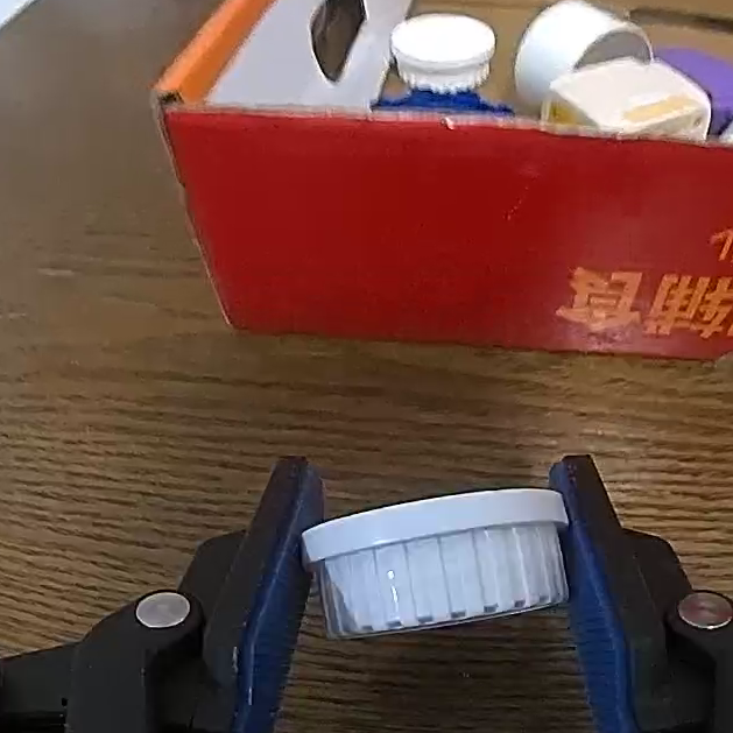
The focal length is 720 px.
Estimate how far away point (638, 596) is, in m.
0.082
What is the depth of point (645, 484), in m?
0.154
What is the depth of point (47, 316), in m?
0.193
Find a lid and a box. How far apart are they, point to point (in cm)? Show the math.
Lid: at (479, 508), depth ≈ 9.4 cm
Box: at (350, 219), depth ≈ 15.2 cm
Gap in the image plane ≈ 5.0 cm
Depth gap = 15.2 - 9.4 = 5.8 cm
Distance = sqrt(gap in the image plane^2 + depth gap^2) = sqrt(5.0^2 + 5.8^2) = 7.7 cm
